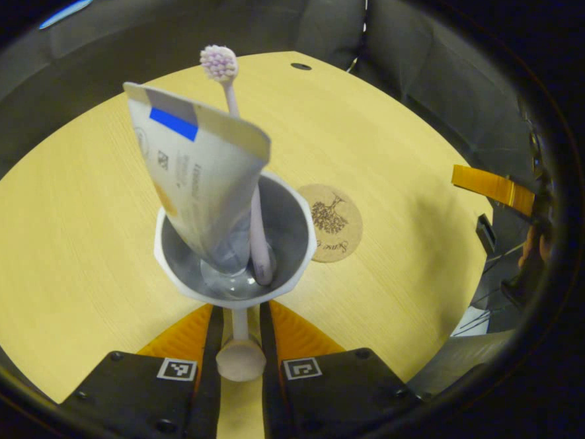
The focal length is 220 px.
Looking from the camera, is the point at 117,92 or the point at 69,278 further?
the point at 117,92

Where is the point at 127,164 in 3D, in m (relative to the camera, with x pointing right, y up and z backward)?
(-0.206, 0.081, -0.198)

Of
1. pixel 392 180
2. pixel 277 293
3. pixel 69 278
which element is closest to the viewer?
pixel 277 293

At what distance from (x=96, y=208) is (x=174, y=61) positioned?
49.8 cm

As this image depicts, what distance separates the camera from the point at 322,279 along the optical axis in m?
0.198

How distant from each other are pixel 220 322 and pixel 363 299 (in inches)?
6.04

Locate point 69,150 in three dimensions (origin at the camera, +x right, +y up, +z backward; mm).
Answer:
(-379, 143, -186)

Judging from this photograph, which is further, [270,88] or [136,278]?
[270,88]

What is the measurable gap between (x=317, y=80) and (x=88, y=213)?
53.4 cm

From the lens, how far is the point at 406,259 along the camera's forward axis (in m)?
0.230

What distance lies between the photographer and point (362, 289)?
7.96 inches

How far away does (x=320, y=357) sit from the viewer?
0.071 metres

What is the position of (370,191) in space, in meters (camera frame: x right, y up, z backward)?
(0.103, 0.040, -0.258)

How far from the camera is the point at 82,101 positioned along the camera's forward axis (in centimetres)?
22.7

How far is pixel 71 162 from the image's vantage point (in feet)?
0.586

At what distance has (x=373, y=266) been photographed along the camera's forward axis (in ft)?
0.708

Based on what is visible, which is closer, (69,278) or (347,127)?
(69,278)

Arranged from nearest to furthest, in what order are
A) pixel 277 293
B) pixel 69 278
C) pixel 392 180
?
pixel 277 293 < pixel 69 278 < pixel 392 180

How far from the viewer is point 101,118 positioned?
230 millimetres

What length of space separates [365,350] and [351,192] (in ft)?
0.674

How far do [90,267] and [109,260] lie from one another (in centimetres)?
3.0

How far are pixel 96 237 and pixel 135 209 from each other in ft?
0.203

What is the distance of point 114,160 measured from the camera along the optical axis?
0.644 feet
